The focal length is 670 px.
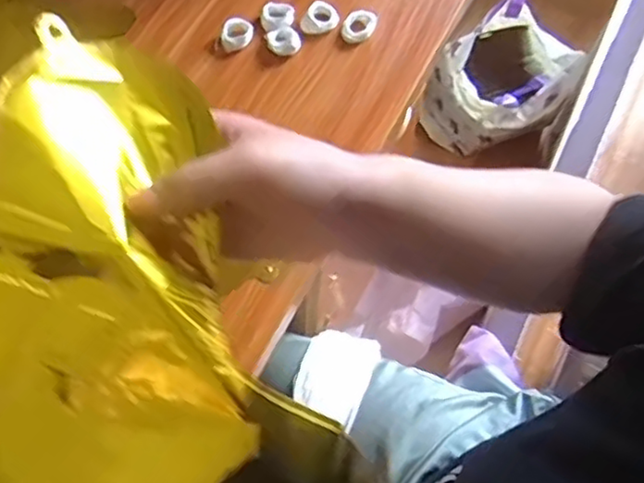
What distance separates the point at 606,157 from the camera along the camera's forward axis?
943 mm

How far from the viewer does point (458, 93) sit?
53.20 inches

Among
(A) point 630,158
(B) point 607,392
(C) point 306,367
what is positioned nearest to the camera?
(B) point 607,392

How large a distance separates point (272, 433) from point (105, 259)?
11.7 cm

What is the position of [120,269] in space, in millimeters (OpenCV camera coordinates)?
(-91, 13, 298)

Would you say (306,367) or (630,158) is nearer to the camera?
(306,367)

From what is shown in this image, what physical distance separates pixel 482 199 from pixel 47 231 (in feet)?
0.791

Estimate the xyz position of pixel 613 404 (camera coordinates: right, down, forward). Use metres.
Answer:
(0.129, 0.073, 0.300)

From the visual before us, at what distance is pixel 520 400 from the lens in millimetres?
652

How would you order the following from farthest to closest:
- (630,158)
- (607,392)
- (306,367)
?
1. (630,158)
2. (306,367)
3. (607,392)

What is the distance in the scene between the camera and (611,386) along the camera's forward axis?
308 mm

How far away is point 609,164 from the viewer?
94.1cm

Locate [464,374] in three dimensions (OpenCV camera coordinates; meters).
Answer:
(0.164, 0.155, 0.777)

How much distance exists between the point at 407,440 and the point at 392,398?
0.046 meters

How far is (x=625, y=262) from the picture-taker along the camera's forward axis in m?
0.382

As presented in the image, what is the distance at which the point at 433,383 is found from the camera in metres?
0.683

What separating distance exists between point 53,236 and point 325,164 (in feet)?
0.433

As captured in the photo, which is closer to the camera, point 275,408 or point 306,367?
point 275,408

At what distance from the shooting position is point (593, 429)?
11.79 inches

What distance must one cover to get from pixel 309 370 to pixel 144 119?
1.369 ft

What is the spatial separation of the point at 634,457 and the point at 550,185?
0.675 ft

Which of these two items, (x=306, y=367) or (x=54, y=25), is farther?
(x=306, y=367)

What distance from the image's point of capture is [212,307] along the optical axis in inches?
12.77
